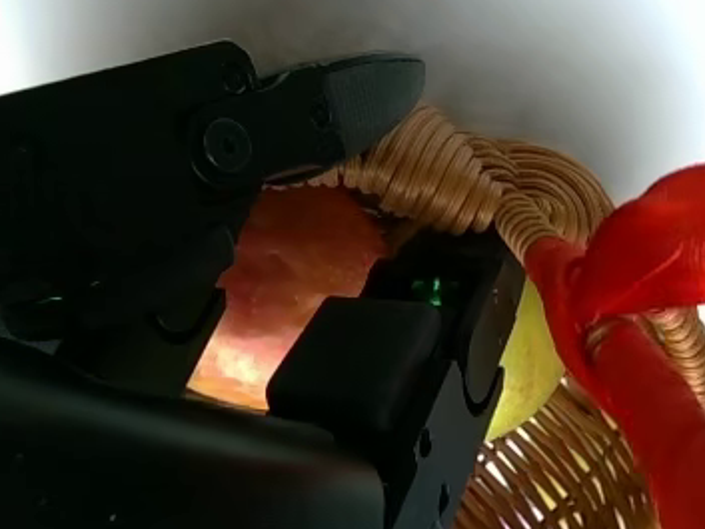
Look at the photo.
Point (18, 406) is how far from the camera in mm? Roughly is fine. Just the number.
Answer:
60
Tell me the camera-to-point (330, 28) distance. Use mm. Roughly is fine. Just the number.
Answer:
198
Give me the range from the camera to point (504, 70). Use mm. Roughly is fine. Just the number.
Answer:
211
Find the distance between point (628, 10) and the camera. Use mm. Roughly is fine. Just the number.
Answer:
194
